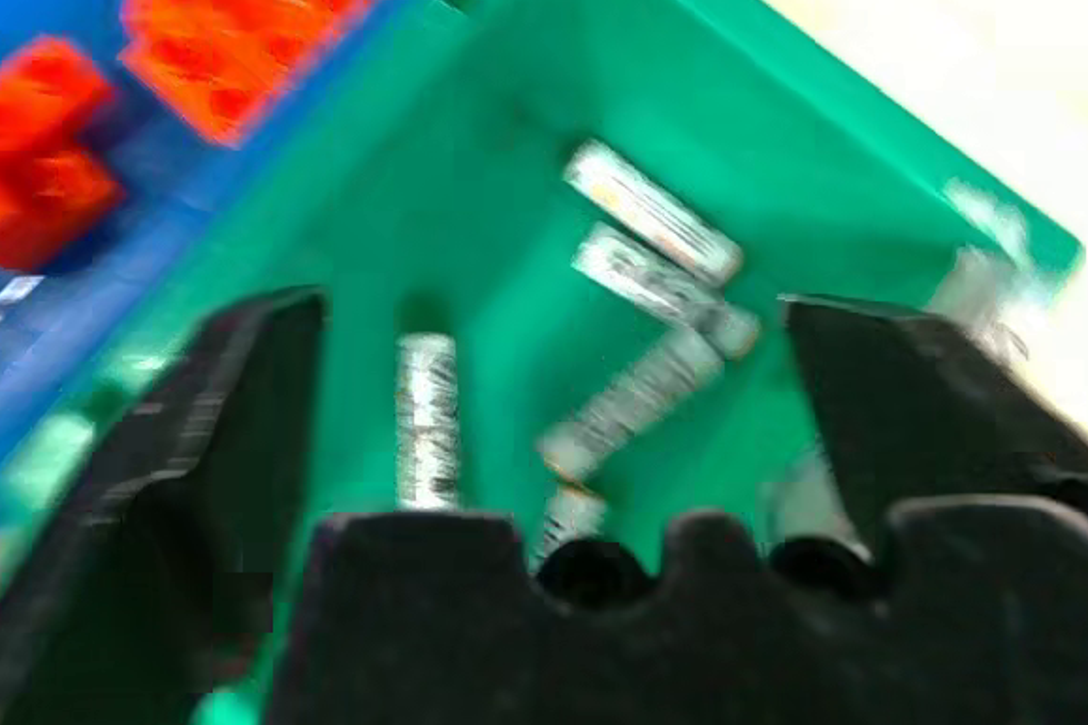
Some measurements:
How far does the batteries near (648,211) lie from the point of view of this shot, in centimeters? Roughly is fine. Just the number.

20

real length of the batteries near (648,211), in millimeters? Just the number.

55

